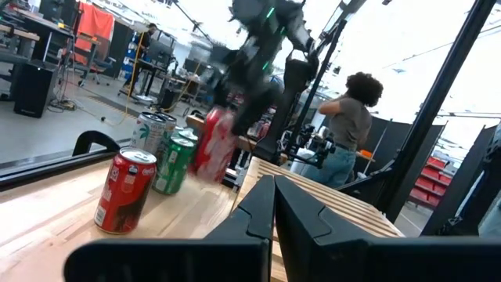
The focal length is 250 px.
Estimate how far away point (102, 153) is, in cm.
61.3
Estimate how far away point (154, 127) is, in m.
0.524
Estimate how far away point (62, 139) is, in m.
2.720
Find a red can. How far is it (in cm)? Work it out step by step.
Pixel: (133, 168)
Edges: (110, 232), (140, 149)
Span in pixels = sqrt((140 - 110)**2 + (232 - 149)**2) = 88 px
Actual span ~ 13.5 cm
Depth = focal length * actual span / span in pixels = 250 * 13.5 / 88 = 38.4 cm
